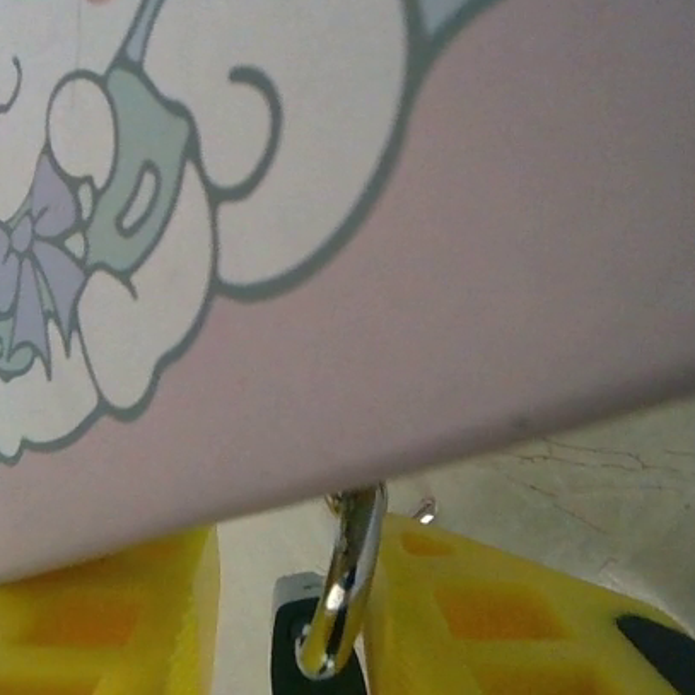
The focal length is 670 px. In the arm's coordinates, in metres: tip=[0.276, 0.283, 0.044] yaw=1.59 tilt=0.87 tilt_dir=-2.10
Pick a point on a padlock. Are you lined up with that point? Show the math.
Padlock: at (342, 595)
Spot straight below the gripper: (431, 479)
Gap right in the picture ≈ 0.014 m (measured parallel to the ground, though from here the point appears left of the landing spot)
Gap up in the picture ≈ -0.001 m
Picture right, in the arm's axes = (cos(yaw), sin(yaw)) = (cos(1.59), sin(1.59)) = (-0.019, 1.000)
Picture up, in the arm's axes = (-sin(yaw), cos(yaw)) = (-1.000, -0.019)
Move = gap right × picture right + gap up × picture up = 0.014 × (-0.019, 1.000) + (-0.001) × (-1.000, -0.019) = (0.001, 0.014) m
New position = tip + move = (0.276, 0.283) + (0.001, 0.014) = (0.277, 0.297) m
Distance to move = √(0.001² + 0.014²) = 0.014 m
Lined up (within 0.02 m)? 0.014 < 0.02, so yes
